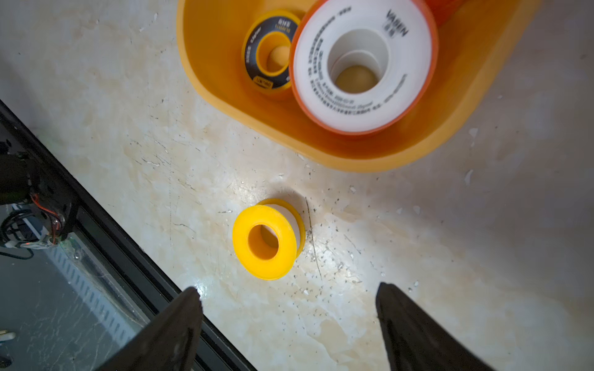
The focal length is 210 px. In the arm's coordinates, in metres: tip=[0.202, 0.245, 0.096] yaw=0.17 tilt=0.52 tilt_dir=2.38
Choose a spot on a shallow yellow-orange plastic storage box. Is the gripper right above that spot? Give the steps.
Shallow yellow-orange plastic storage box: at (479, 36)
Going straight down, the gripper lands at: (324, 237)
Error right in the image ≈ 0.078 m
Error up in the image ≈ 0.110 m
Image right, in the arm's axes = (cos(yaw), sin(yaw)) = (cos(0.17), sin(0.17)) = (0.986, 0.169)
Image up, in the arm's axes = (-sin(yaw), cos(yaw)) = (-0.169, 0.986)
Move = error right × image right + error up × image up = 0.078 × (0.986, 0.169) + 0.110 × (-0.169, 0.986) = (0.058, 0.122) m
New position = tip + move = (0.202, 0.245) + (0.058, 0.122) = (0.260, 0.367) m
Distance to move = √(0.058² + 0.122²) = 0.135 m
Lined up (within 0.02 m)? 0.135 ≥ 0.02, so no
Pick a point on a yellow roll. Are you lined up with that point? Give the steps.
Yellow roll: at (267, 260)
Going straight down, the gripper lands at: (324, 237)
Error right in the image ≈ -0.042 m
Error up in the image ≈ -0.014 m
Image right, in the arm's axes = (cos(yaw), sin(yaw)) = (cos(0.17), sin(0.17)) = (0.986, 0.169)
Image up, in the arm's axes = (-sin(yaw), cos(yaw)) = (-0.169, 0.986)
Move = error right × image right + error up × image up = -0.042 × (0.986, 0.169) + (-0.014) × (-0.169, 0.986) = (-0.039, -0.021) m
New position = tip + move = (0.202, 0.245) + (-0.039, -0.021) = (0.163, 0.224) m
Distance to move = √((-0.039)² + (-0.021)²) = 0.044 m
Lined up (within 0.02 m)? 0.044 ≥ 0.02, so no
